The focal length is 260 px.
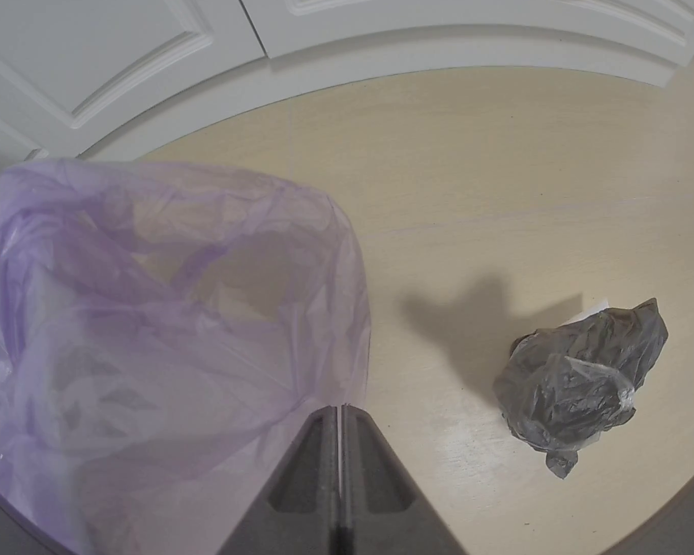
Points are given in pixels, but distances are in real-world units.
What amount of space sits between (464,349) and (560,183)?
20.9cm

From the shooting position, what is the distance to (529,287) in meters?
0.218

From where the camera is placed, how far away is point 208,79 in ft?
1.012

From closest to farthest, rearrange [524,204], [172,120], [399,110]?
[524,204]
[399,110]
[172,120]

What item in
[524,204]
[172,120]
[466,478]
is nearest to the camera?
[466,478]

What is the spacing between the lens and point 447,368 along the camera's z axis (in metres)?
0.215

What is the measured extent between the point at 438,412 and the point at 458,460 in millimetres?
51

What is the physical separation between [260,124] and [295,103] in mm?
53

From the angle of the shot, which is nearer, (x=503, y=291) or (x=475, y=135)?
(x=503, y=291)

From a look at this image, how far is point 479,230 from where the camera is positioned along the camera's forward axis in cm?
23.6

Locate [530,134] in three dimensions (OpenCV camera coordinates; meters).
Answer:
(0.216, -0.165, 0.249)

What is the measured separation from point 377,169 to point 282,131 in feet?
0.437

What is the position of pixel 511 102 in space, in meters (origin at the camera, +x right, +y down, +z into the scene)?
(0.208, -0.215, 0.261)

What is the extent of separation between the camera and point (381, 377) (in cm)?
22.2

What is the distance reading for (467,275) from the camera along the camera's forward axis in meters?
0.230

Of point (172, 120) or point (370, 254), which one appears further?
point (172, 120)

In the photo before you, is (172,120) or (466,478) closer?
(466,478)

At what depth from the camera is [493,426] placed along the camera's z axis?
197 millimetres

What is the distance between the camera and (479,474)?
0.189 m

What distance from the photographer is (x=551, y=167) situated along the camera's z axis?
237 millimetres

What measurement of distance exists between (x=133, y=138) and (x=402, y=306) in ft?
1.719

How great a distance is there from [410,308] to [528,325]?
0.111 m

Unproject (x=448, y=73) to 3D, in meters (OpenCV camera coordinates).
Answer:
(0.137, -0.266, 0.281)
